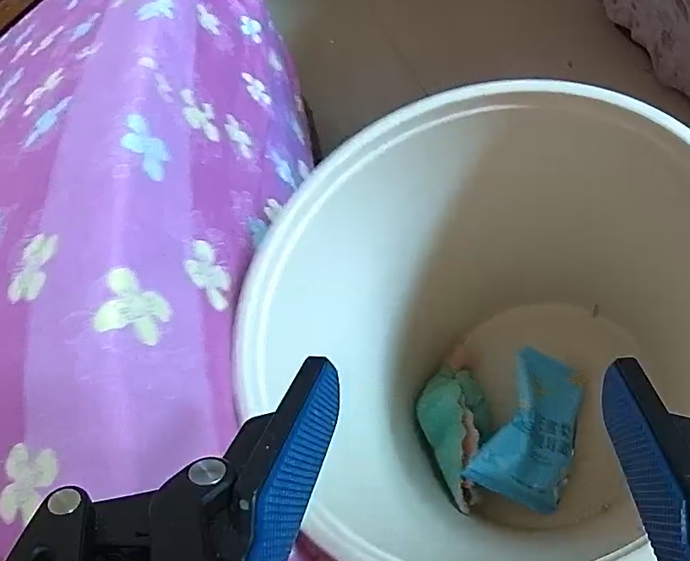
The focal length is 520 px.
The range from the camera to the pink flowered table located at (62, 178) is 0.26 meters.
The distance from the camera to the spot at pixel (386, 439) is 0.37 meters.
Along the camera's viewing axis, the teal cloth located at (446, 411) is 0.41 meters out.
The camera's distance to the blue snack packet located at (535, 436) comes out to 0.38 meters.
